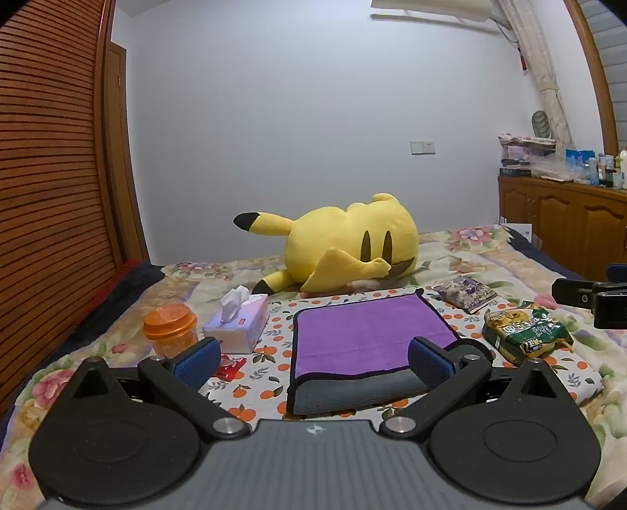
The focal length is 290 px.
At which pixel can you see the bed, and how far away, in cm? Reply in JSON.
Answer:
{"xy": [451, 251], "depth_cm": 97.9}

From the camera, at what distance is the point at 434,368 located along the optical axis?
0.107 m

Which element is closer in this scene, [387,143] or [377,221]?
[377,221]

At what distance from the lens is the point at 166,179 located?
1.723m

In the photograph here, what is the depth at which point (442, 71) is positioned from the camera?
1513mm

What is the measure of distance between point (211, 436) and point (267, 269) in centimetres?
99.0

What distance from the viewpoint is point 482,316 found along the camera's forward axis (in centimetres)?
52.5

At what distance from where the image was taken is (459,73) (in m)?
1.508

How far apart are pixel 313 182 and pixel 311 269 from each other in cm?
113.4

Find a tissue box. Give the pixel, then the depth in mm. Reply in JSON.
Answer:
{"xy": [239, 324], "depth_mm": 501}

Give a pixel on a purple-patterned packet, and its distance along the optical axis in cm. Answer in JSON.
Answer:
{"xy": [466, 292], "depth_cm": 57.4}

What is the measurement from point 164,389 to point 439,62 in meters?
2.231

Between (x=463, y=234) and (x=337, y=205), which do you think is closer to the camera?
(x=463, y=234)

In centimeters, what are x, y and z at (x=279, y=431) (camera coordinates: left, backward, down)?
(0.8, -5.9, 3.6)

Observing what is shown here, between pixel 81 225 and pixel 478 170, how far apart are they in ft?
7.206

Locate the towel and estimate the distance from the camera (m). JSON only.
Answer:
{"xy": [368, 337], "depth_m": 0.512}

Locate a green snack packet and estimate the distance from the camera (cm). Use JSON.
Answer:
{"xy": [527, 332], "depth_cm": 37.4}

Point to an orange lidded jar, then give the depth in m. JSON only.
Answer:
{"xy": [171, 328], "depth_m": 0.349}

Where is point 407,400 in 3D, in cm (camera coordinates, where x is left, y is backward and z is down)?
(-12.1, -35.0, 17.1)

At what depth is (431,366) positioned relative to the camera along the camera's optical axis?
4.30 inches

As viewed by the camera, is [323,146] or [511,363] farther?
[323,146]

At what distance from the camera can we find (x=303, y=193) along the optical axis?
70.27 inches

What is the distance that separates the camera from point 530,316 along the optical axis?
41.5 cm
